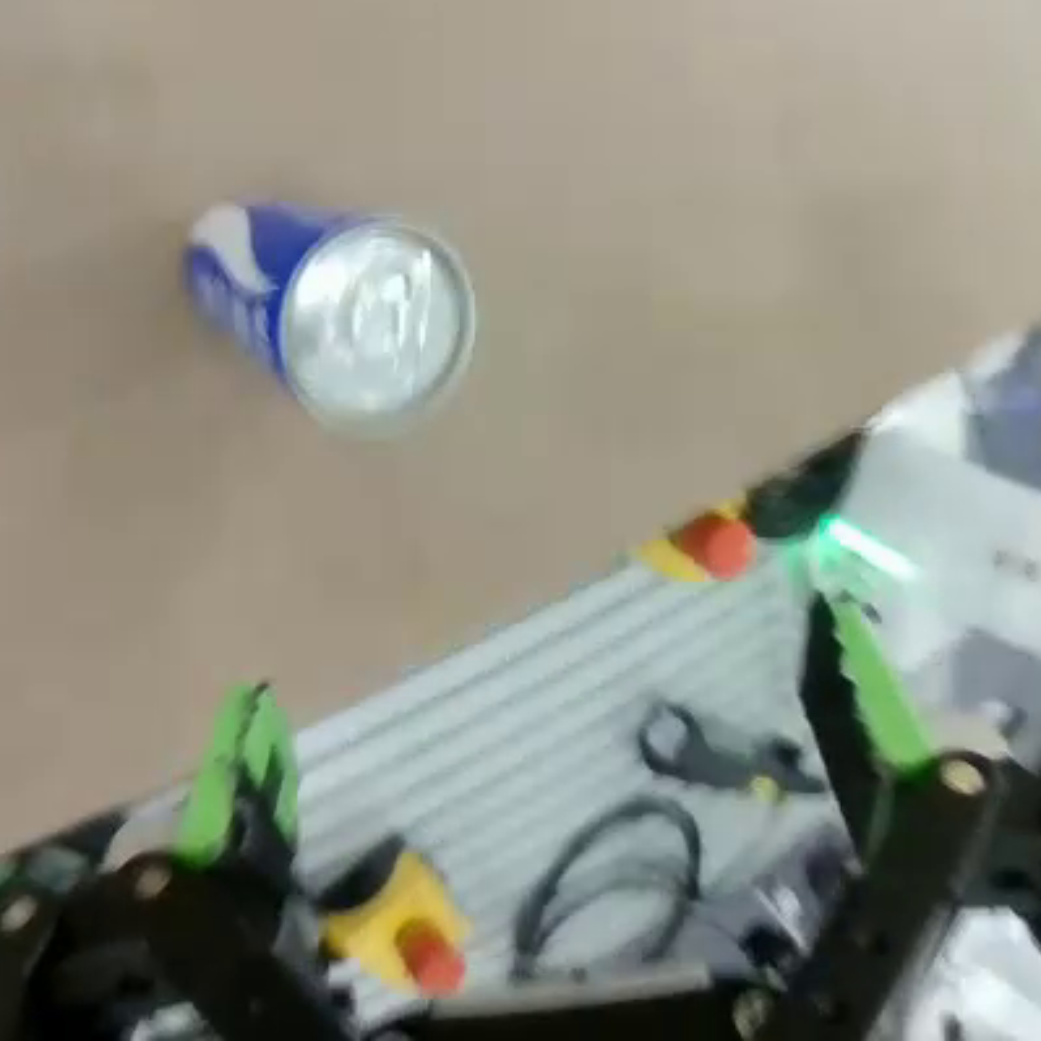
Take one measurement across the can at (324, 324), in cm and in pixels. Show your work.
Real size ≈ 4.9 cm
Opposite edges: (312, 411), (341, 214)
Apparent size = √((341 - 312)² + (411 - 214)²) = 199 px
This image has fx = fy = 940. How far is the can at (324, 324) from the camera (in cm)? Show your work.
Distance = focal length × real size / apparent size = 940 × 4.9 / 199 = 23.1 cm
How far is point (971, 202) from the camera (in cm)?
54.6
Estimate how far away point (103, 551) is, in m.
0.339
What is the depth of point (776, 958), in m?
0.839
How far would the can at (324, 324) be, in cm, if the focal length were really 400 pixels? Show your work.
Distance = focal length × real size / apparent size = 400 × 4.9 / 199 = 9.8 cm
